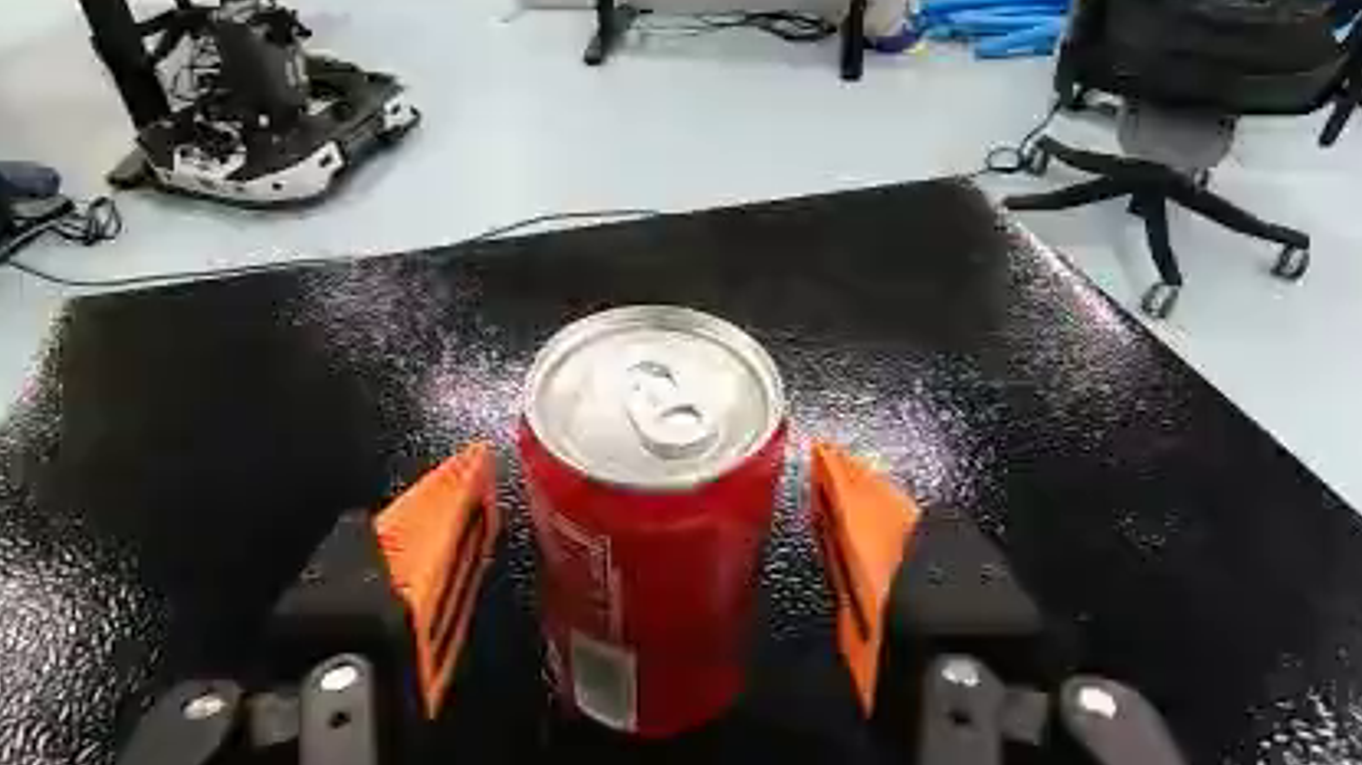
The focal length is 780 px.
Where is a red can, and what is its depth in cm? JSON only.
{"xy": [654, 428], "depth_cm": 15.2}
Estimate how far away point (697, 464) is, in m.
0.149
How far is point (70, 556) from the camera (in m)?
0.252
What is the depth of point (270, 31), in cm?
191.1
